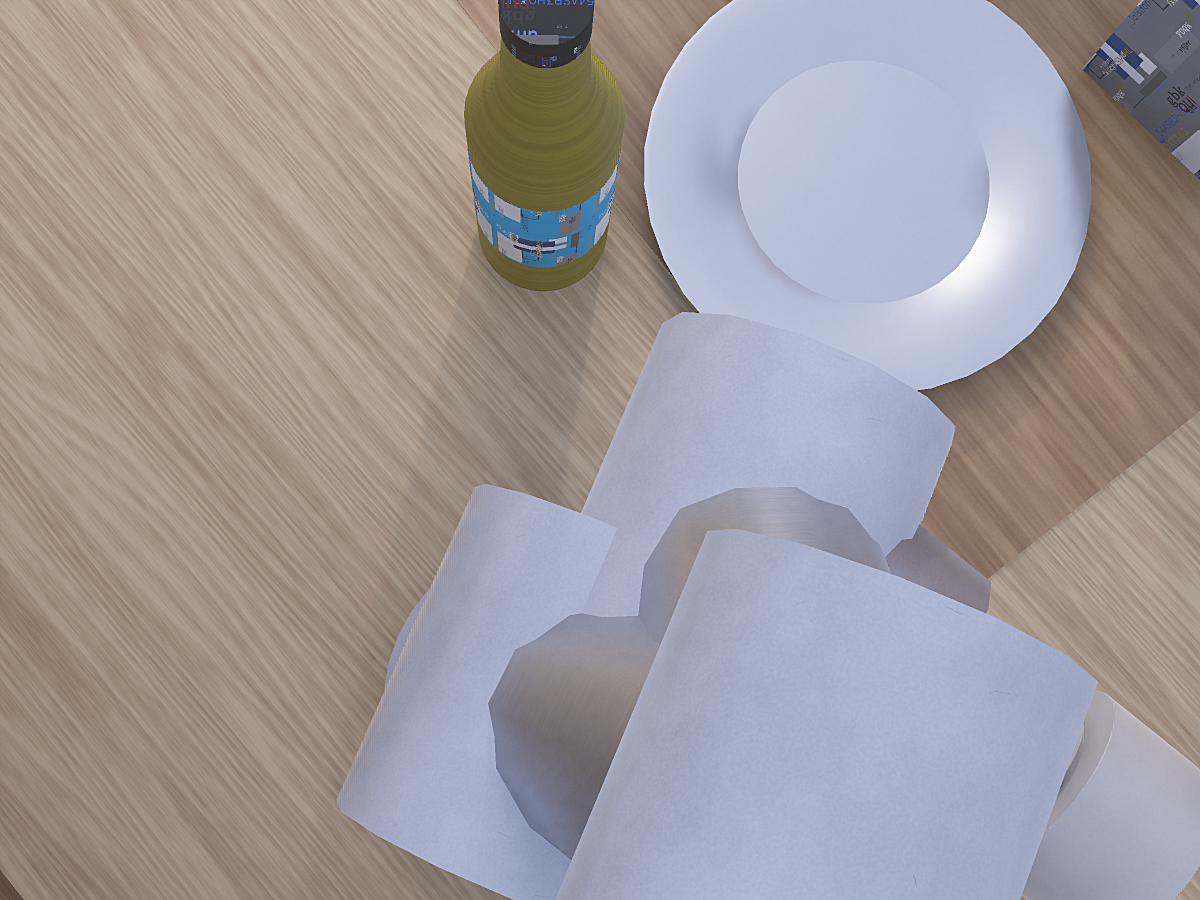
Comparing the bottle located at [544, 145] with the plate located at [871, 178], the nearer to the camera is the bottle.
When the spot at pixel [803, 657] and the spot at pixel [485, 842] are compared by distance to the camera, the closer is the spot at pixel [803, 657].
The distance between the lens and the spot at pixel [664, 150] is 68.2 centimeters.
